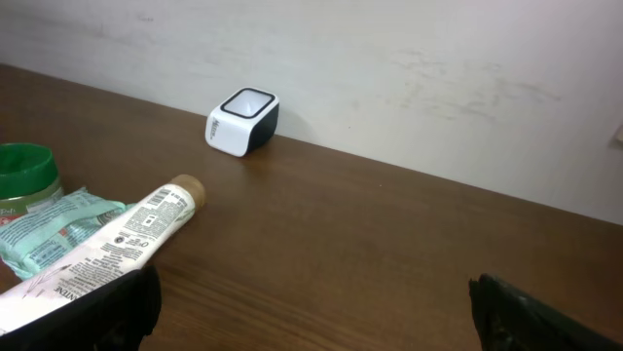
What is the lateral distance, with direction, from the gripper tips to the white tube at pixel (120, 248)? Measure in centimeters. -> Left: 17.0 centimeters.
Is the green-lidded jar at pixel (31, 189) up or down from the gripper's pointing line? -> Down.
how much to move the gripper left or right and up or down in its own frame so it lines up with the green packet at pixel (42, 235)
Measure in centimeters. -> Left: 23.0 centimeters, down: 8.8 centimeters.
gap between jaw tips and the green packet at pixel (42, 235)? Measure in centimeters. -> Around 28.9 centimeters.
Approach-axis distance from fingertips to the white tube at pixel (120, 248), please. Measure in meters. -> Around 0.156 meters.
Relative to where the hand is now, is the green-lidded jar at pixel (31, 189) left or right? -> Left.
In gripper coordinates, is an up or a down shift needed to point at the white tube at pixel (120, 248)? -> Down.
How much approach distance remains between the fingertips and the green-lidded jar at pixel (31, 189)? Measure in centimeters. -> Around 17.4 centimeters.
